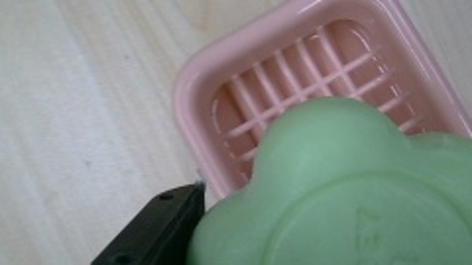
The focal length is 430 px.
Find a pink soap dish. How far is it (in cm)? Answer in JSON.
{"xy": [333, 44], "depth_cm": 15.1}
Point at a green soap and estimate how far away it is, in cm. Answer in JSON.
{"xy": [349, 258], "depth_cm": 6.9}
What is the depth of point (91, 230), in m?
0.172
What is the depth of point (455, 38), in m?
0.174
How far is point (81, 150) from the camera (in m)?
0.172
